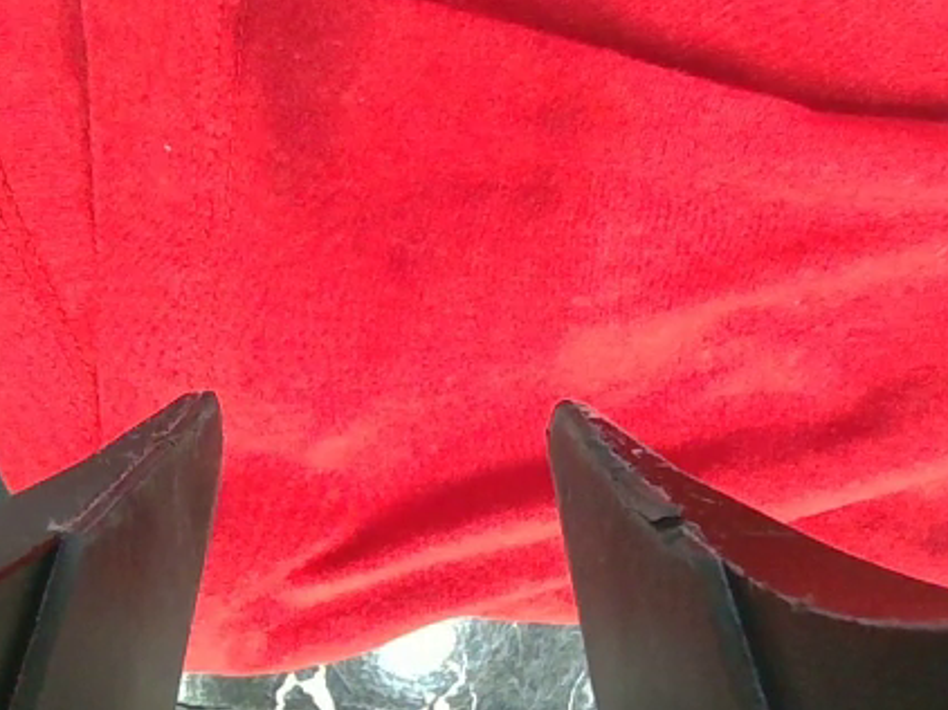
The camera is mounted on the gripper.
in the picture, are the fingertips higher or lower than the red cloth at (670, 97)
lower
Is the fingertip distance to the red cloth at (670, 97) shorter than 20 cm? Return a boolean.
true
